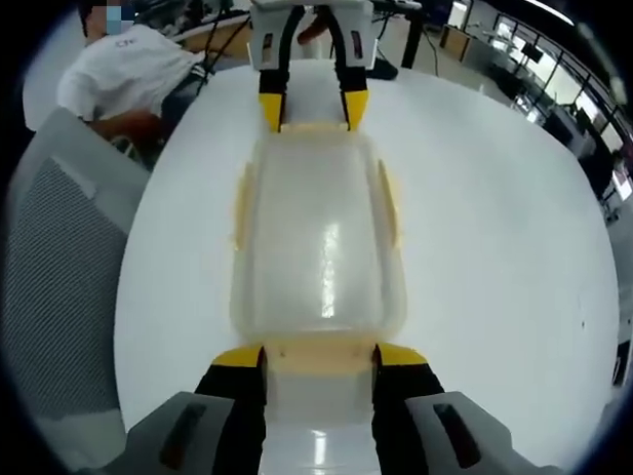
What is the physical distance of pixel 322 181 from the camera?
0.164 metres

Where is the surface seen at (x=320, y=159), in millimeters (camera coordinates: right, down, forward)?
(4, -67, 179)

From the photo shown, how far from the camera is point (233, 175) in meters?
0.183

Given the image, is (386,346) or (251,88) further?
(251,88)

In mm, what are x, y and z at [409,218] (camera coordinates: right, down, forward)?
(76, -16, 167)

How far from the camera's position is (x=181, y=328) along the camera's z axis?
0.130 m

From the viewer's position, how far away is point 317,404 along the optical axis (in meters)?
0.112

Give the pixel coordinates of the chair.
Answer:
[57, 277]

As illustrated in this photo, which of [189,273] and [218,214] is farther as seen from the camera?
[218,214]

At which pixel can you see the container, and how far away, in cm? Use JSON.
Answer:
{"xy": [319, 236], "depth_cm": 14.5}

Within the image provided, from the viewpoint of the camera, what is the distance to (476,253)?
0.507 ft

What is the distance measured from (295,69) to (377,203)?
0.294 meters

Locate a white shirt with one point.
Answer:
[119, 76]

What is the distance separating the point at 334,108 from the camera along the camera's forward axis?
0.742 feet

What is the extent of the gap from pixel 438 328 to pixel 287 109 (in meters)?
0.268

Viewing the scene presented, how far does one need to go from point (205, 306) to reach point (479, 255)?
229mm

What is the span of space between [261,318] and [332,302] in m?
0.046

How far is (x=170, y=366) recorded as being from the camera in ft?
0.384

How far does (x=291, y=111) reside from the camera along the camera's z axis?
0.732 feet

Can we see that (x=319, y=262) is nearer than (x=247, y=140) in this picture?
Yes
